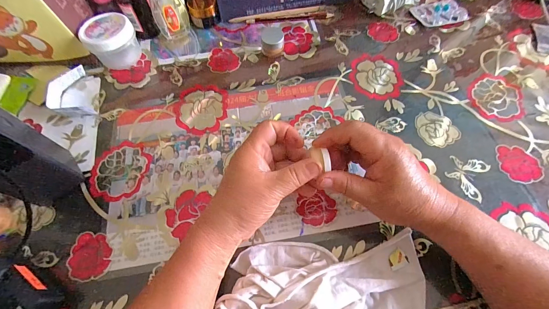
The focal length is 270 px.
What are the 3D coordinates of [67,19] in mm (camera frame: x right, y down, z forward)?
(-267, -175, 346)

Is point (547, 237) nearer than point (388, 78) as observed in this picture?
Yes

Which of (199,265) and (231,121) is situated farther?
(231,121)

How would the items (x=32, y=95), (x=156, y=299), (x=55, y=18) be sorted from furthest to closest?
(x=32, y=95)
(x=55, y=18)
(x=156, y=299)

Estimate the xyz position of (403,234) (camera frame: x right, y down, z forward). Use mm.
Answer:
(134, 84, 279)

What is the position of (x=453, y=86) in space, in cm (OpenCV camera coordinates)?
(24.4, -9.3, 36.5)

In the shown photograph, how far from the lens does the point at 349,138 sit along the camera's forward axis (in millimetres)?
229

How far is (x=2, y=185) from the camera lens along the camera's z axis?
0.264 meters

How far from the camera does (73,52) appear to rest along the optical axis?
37.7 cm

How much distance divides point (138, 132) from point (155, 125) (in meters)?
0.022

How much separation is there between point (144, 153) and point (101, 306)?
0.165 metres

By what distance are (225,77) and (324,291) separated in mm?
298

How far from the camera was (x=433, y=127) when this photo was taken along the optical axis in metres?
0.340

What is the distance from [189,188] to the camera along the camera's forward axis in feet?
1.028

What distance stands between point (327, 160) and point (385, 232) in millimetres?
112

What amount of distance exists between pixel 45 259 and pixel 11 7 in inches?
11.17

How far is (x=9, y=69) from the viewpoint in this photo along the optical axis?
0.387 meters

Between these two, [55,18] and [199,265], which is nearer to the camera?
[199,265]

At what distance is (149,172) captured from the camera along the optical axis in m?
0.324

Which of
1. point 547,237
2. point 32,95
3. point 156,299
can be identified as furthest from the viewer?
point 32,95

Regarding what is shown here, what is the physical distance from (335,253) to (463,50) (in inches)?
13.96

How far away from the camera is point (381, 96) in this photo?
363mm

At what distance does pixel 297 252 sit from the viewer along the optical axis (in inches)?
10.91
